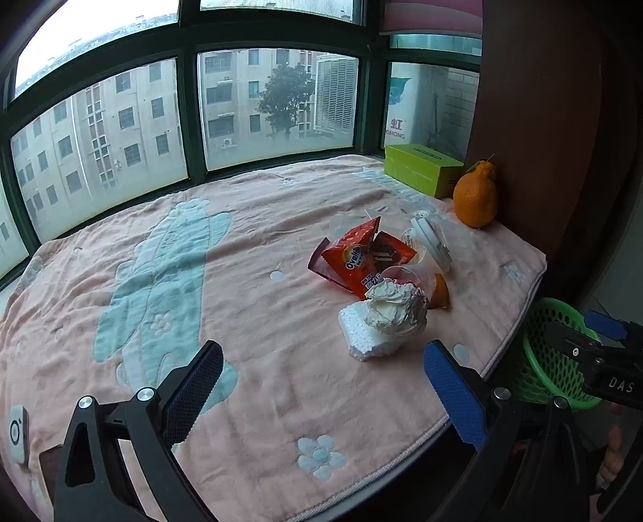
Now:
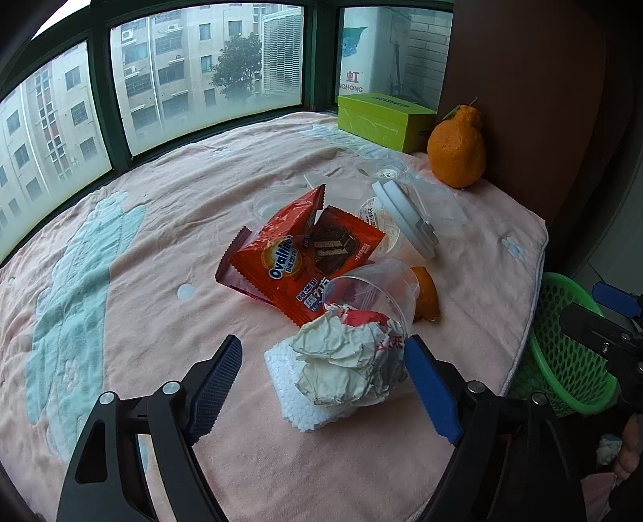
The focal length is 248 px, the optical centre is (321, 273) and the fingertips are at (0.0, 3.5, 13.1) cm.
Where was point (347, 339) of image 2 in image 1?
[397, 290]
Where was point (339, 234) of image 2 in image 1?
[387, 249]
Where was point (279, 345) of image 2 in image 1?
[351, 305]
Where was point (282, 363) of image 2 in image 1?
[352, 315]
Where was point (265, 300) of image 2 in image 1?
[339, 284]
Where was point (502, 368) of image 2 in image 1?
[493, 344]
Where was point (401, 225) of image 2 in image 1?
[428, 246]
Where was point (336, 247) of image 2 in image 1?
[386, 257]
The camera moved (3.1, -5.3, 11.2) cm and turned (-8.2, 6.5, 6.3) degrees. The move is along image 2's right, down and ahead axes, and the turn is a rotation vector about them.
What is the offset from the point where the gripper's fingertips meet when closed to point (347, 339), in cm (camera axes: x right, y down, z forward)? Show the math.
Same point in image 1: (397, 290)
Lens distortion: small
Without the rotation = (397, 290) rotated by (8.2, -6.5, -6.3) degrees = (367, 248)
Parallax in y = 248 − 339 = -91 px
Pixels from centre = 248 − 273 = -25 px
Depth = (focal length × move down − pixels from centre × move ahead) ÷ parallax = (248 × (-5.3) − (-25) × 11.2) ÷ (-91) = (-1314.4 − (-280)) ÷ (-91) = -1034.4 ÷ (-91) = 11.4 cm
Right of the camera = (x − centre x) × depth ÷ focal length = (347 − 321) × 11.4 ÷ 248 = 1.2 cm
Down from the camera = (y − centre y) × depth ÷ focal length = (339 − 273) × 11.4 ÷ 248 = 3.0 cm
Offset = (right, down, depth) − fingertips = (1.2, 3.0, 11.4) − (0.0, 3.5, 13.1) = (1.2, -0.5, -1.7) cm
If I closed now, would that point be between the fingertips? yes
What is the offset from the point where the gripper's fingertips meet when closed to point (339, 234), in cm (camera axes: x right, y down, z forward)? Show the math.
Same point in image 1: (387, 249)
Lens distortion: small
Without the rotation = (387, 249) rotated by (8.2, -6.5, -6.3) degrees = (354, 208)
Parallax in y = 208 − 234 = -26 px
Pixels from centre = 208 − 273 = -65 px
Depth = (focal length × move down − pixels from centre × move ahead) ÷ parallax = (248 × (-5.3) − (-65) × 11.2) ÷ (-26) = (-1314.4 − (-728)) ÷ (-26) = -586.4 ÷ (-26) = 22.6 cm
Right of the camera = (x − centre x) × depth ÷ focal length = (339 − 321) × 22.6 ÷ 248 = 1.6 cm
Down from the camera = (y − centre y) × depth ÷ focal length = (234 − 273) × 22.6 ÷ 248 = -3.6 cm
Offset = (right, down, depth) − fingertips = (1.6, -3.6, 22.6) − (0.0, 3.5, 13.1) = (1.6, -7.1, 9.5) cm
If I closed now, would that point be between the fingertips? no
